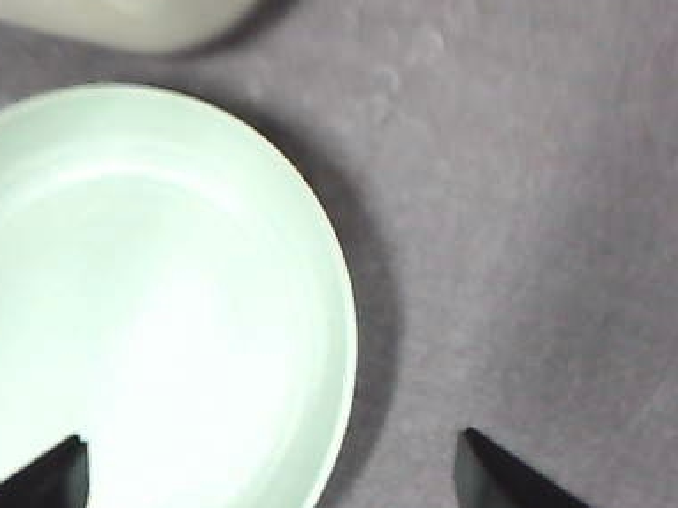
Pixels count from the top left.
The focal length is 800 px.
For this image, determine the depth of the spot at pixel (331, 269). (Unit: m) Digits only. 0.264
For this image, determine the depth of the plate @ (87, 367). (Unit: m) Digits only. 0.288
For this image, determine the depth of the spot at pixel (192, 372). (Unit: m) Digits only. 0.282
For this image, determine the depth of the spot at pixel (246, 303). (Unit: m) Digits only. 0.284
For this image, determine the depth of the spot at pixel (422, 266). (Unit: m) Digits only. 0.284
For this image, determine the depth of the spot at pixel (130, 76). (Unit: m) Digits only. 0.323
